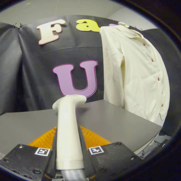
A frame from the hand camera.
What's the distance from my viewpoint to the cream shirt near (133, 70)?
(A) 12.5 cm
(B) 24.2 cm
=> (B) 24.2 cm
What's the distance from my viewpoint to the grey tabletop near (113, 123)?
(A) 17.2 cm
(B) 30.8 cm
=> (A) 17.2 cm
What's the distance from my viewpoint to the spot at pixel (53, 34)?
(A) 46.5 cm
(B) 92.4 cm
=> (A) 46.5 cm
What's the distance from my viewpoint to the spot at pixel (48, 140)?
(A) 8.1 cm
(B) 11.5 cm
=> (A) 8.1 cm
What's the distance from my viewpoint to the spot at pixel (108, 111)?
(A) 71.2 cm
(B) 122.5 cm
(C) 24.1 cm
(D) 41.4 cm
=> (C) 24.1 cm
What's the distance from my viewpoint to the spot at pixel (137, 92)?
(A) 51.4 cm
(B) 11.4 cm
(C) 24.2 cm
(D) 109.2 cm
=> (C) 24.2 cm
